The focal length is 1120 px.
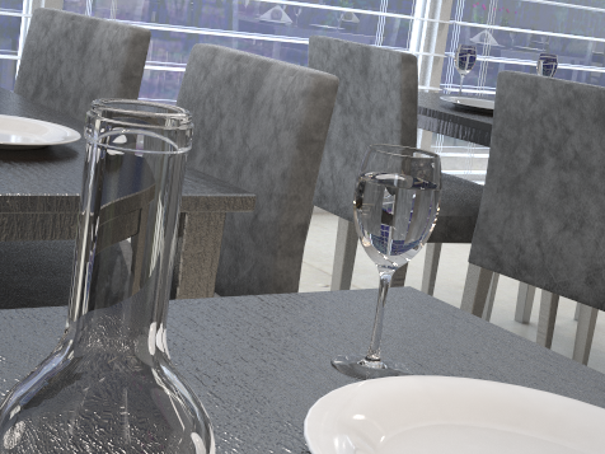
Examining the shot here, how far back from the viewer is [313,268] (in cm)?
354

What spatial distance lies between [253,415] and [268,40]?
361 centimetres

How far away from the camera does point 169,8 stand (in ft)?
13.1

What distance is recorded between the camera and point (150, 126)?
234 millimetres

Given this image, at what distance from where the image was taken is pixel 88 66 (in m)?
1.93

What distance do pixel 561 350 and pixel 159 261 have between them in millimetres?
2921

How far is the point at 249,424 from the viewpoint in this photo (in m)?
0.60

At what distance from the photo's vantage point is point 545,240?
205 cm

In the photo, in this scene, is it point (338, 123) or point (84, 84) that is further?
point (338, 123)

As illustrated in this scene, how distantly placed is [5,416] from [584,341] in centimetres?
238

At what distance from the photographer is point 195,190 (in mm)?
1203

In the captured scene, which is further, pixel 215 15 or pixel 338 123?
pixel 215 15

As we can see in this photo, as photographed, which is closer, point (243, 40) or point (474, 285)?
point (474, 285)

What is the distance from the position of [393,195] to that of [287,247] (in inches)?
29.4

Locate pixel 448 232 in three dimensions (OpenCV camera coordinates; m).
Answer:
(0.30, 0.01, 2.33)

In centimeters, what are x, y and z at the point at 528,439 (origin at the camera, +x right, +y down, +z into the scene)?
(12, 11, 63)

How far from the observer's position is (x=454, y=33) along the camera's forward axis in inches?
190

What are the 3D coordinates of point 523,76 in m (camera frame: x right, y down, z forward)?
(0.40, -0.27, 2.03)

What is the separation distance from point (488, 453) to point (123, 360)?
15.5 inches

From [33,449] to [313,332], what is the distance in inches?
21.2

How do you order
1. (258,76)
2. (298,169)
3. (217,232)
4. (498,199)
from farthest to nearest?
(498,199) → (258,76) → (298,169) → (217,232)

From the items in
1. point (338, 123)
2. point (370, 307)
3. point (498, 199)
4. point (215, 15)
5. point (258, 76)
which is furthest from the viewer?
point (215, 15)

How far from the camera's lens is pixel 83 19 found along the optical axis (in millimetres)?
1981
